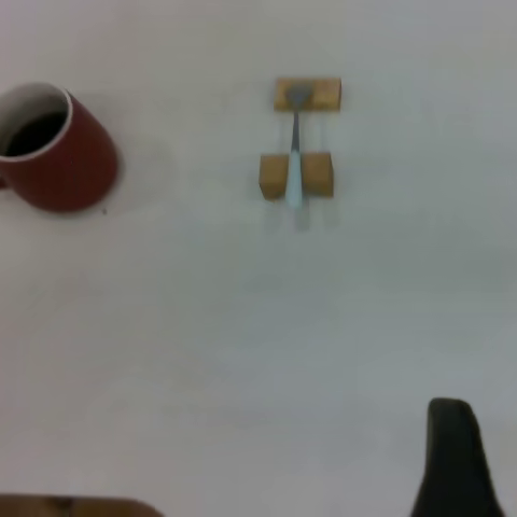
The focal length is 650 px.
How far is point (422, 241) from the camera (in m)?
0.537
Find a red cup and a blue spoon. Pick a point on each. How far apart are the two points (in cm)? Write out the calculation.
Red cup: pixel (59, 151), depth: about 50.6 cm
Blue spoon: pixel (294, 151), depth: about 54.5 cm
Difference in the image plane: about 17.7 cm
Depth difference = 54.5 - 50.6 = 3.9 cm
Straight-line distance = sqrt(difference in the image plane^2 + depth difference^2) = sqrt(17.7^2 + 3.9^2) = 18.1 cm
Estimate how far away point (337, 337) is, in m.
0.508
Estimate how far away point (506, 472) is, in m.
0.464
